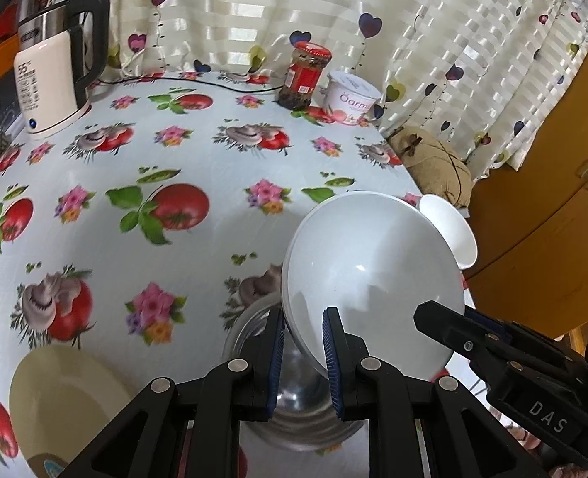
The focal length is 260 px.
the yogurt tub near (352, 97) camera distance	42.1 cm
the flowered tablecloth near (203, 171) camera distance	29.5 cm
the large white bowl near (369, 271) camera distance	16.1 cm
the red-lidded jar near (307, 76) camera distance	38.8 cm
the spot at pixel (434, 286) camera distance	14.6 cm
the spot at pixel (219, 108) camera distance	39.1 cm
